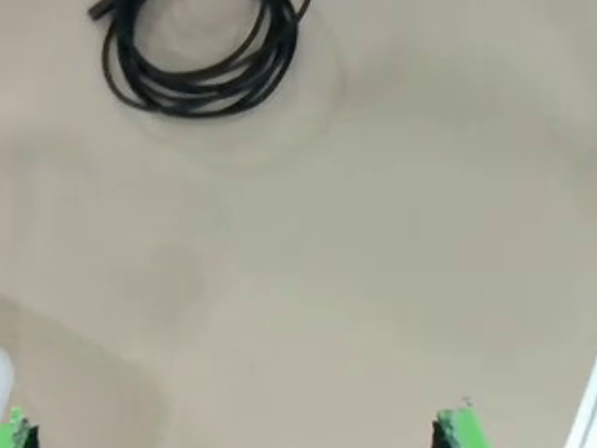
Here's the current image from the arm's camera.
<question>Depth of the spot at pixel (544, 75) from the viewer? Answer in a sentence.</question>
<answer>It's about 470 millimetres away.</answer>
<question>How far does the camera sit from the spot at pixel (259, 54)? Answer in a sentence.</question>
<answer>It's roughly 443 millimetres from the lens.</answer>
<question>I need to know: is the spot at pixel (268, 291) over 1000 millimetres from the camera?</question>
<answer>No</answer>
